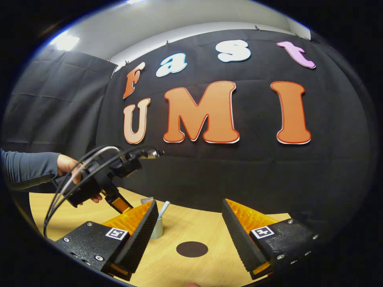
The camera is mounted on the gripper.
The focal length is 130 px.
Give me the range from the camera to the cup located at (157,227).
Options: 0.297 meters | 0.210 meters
0.297 meters
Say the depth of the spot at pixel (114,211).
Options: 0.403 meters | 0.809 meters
0.403 meters
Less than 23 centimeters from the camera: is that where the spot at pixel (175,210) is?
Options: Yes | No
No
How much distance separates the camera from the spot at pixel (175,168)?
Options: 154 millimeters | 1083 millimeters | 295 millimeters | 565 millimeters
565 millimeters
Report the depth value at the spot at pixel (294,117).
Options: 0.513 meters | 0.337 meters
0.337 meters
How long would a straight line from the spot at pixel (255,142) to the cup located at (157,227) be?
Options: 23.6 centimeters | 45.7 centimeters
45.7 centimeters
